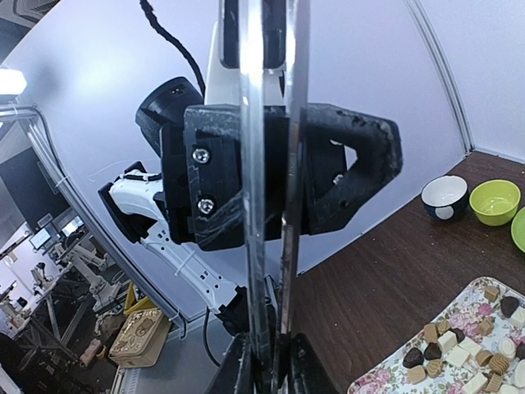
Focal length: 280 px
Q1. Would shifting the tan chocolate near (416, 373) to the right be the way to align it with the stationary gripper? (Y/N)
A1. N

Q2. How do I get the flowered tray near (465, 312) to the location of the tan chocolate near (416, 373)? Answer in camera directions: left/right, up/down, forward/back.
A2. 10.3 cm to the left, 6.8 cm down, 3.8 cm back

